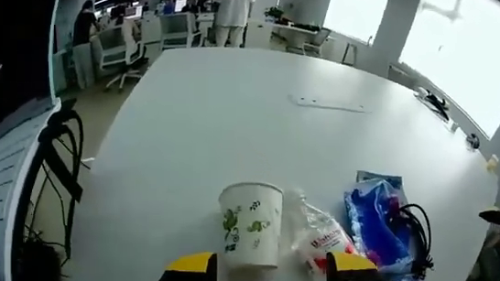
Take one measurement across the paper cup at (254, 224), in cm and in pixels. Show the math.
Physical span ≈ 5.6 cm
Edge pixels: (222, 224), (280, 224)
Span in the image = 280 - 222 = 58 px
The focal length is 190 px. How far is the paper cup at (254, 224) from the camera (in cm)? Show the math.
Distance = focal length · physical span / span in the image = 190 · 5.6 / 58 = 18.3 cm
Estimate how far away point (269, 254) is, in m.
0.161
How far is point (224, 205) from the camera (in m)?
0.190
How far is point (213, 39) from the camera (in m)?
2.225
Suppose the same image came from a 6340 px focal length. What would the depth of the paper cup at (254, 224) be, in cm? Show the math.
Distance = focal length · physical span / span in the image = 6340 · 5.6 / 58 = 612.1 cm
